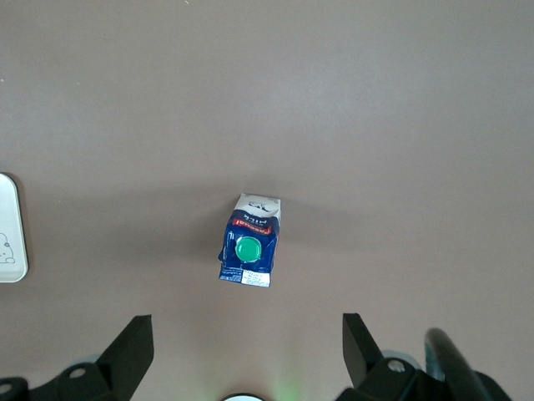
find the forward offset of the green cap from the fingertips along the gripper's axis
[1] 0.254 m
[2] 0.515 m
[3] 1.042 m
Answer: 1
